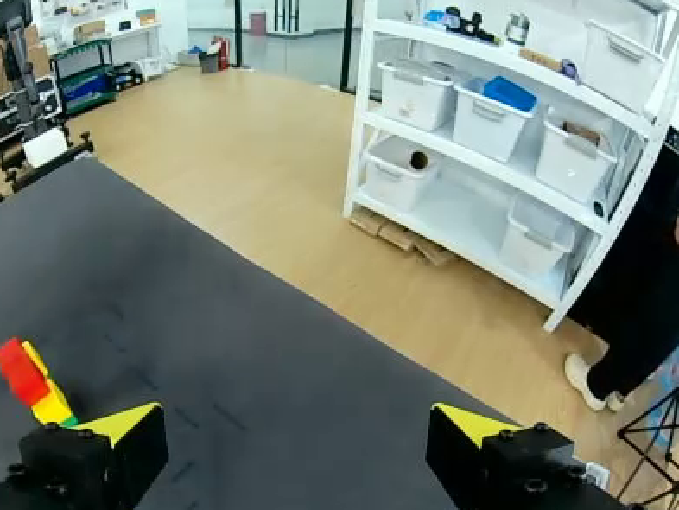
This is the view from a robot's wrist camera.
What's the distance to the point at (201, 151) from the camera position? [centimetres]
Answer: 219.2 centimetres or so.
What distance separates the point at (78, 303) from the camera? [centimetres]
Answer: The point at (78, 303) sits about 41.4 centimetres away.
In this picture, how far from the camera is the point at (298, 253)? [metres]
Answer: The point at (298, 253) sits about 1.584 metres away.
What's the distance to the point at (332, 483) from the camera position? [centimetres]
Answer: The point at (332, 483) sits about 29.9 centimetres away.
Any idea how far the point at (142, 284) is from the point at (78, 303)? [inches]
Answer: That's roughly 4.0 inches.
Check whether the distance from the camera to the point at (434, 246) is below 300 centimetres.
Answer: Yep
